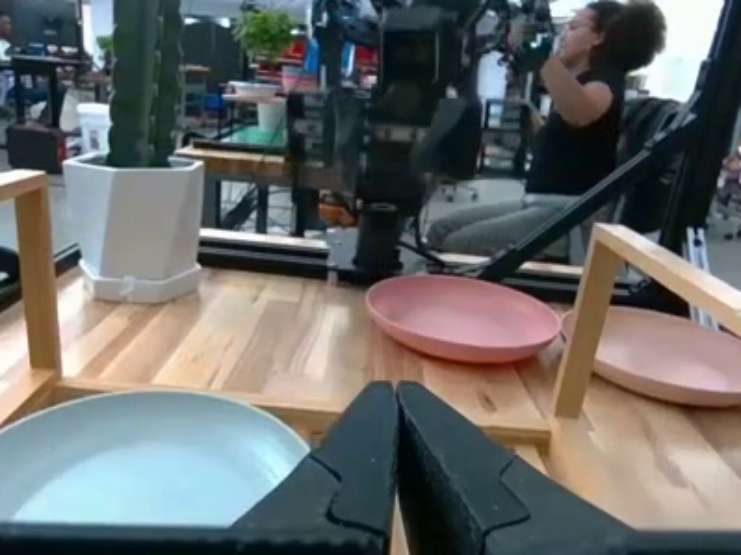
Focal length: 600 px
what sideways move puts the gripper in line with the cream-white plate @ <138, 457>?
0.143 m to the left.

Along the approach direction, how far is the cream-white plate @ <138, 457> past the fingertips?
0.229 m.

